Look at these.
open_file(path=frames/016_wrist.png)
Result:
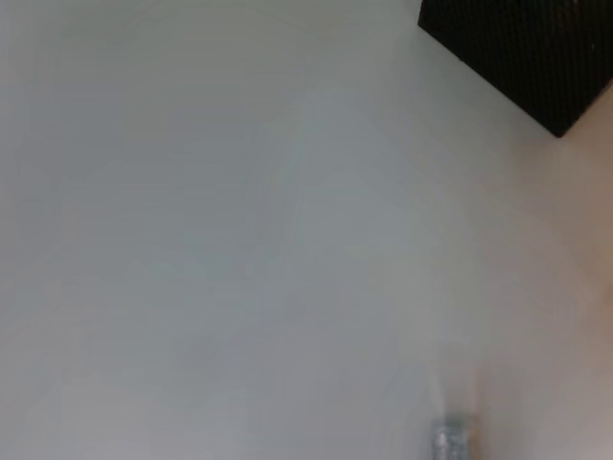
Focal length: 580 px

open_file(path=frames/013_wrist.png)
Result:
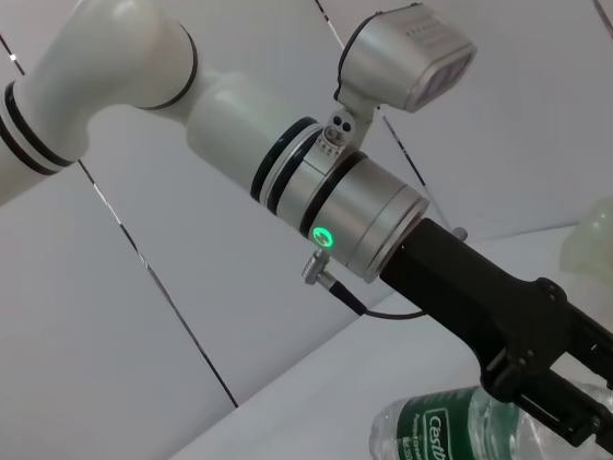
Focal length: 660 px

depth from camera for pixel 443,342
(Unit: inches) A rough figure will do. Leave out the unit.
27
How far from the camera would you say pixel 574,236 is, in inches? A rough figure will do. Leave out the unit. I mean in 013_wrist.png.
22
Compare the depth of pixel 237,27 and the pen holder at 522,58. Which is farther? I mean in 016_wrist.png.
pixel 237,27
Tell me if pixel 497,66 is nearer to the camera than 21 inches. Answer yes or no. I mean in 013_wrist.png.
no
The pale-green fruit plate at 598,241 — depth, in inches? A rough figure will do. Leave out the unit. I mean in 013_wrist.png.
22
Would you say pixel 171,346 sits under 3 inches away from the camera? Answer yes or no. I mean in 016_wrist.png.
no
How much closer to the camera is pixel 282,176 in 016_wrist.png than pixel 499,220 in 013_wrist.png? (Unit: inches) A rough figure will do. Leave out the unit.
26
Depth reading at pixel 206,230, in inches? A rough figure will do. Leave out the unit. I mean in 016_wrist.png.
8
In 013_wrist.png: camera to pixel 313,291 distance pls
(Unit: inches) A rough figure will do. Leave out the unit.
37
